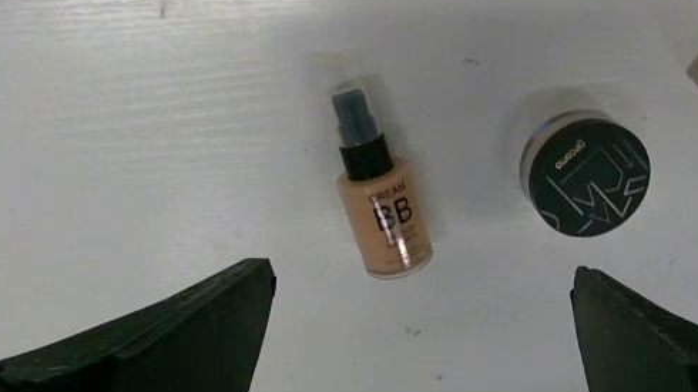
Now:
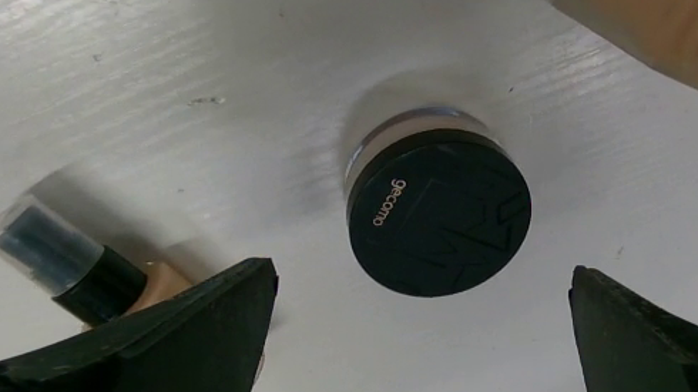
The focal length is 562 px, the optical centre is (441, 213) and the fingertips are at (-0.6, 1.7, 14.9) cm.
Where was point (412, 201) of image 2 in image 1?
[582, 159]
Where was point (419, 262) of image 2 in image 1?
[569, 206]
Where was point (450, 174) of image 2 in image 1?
[611, 148]
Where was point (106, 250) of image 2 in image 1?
[382, 134]
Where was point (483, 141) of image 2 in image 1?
[635, 135]
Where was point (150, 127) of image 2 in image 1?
[433, 65]
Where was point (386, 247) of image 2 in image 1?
[555, 187]
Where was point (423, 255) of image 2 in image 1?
[574, 200]
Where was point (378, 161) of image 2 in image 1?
[570, 128]
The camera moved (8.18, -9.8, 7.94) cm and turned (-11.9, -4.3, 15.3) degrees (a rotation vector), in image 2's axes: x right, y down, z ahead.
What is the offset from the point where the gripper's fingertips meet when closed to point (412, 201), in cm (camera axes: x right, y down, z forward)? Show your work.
Match in image 1: (582, 159)
Lens distortion: small
Without the rotation = (582, 159) rotated by (11.9, 4.3, -15.3) degrees = (599, -9)
Parallax in y = -9 - 201 = -210 px
Pixels from centre = -9 - 213 = -222 px
Depth = (focal length × move down - pixels from centre × move ahead) / parallax = (562 × (-9.8) - (-222) × 7.94) / (-210) = (-5507.6 - (-1762.68)) / (-210) = -3744.92 / (-210) = 17.8 cm
Right of the camera = (x - centre x) × depth / focal length = (412 - 441) × 17.8 / 562 = -0.9 cm
Down from the camera = (y - centre y) × depth / focal length = (201 - 213) × 17.8 / 562 = -0.4 cm
From the fingertips = (right, down, depth) - fingertips = (-0.9, -0.4, 17.8) - (-0.6, 1.7, 14.9) = (-0.3, -2.1, 2.9) cm
Is that point where the fingertips would close? no
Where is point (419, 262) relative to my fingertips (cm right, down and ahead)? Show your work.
Match in image 1: (569, 206)
Lens distortion: small
Without the rotation = (569, 206) rotated by (11.9, 4.3, -15.3) degrees = (596, 46)
Parallax in y = 46 - 262 = -216 px
Pixels from centre = 46 - 213 = -167 px
Depth = (focal length × move down - pixels from centre × move ahead) / parallax = (562 × (-9.8) - (-167) × 7.94) / (-216) = (-5507.6 - (-1325.98)) / (-216) = -4181.62 / (-216) = 19.4 cm
Right of the camera = (x - centre x) × depth / focal length = (419 - 441) × 19.4 / 562 = -0.8 cm
Down from the camera = (y - centre y) × depth / focal length = (262 - 213) × 19.4 / 562 = 1.7 cm
From the fingertips = (right, down, depth) - fingertips = (-0.8, 1.7, 19.4) - (-0.6, 1.7, 14.9) = (-0.2, 0.0, 4.5) cm
Is that point where the fingertips would close? no
